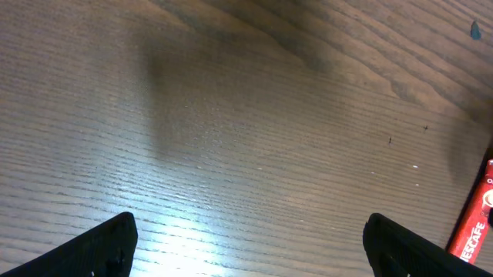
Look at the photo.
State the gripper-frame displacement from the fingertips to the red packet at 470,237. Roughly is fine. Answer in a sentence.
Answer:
Move 220 mm right, 123 mm down and 107 mm forward.
